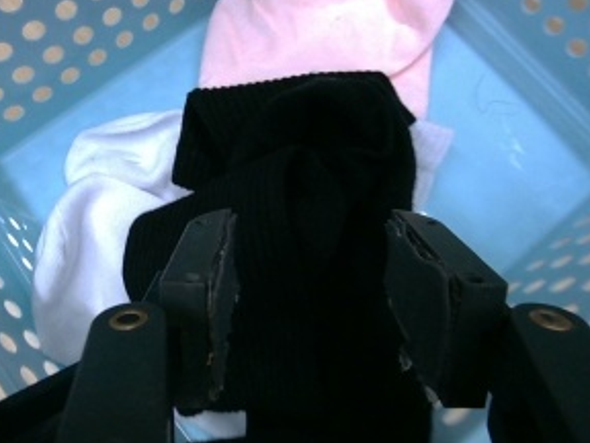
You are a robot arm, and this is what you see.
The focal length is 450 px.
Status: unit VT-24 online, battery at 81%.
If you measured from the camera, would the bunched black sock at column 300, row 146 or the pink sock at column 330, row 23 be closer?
The bunched black sock.
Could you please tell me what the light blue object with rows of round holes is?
It is a plastic basket holding some fabric items.
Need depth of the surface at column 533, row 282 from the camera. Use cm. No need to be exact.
Approximately 18 centimetres.
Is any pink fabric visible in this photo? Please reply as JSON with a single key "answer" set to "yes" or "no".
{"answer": "yes"}
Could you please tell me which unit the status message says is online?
Unit VT-24
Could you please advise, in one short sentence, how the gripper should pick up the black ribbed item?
Close the jaws on a thick fold of the fabric and lift slowly so that nothing else comes up with it.
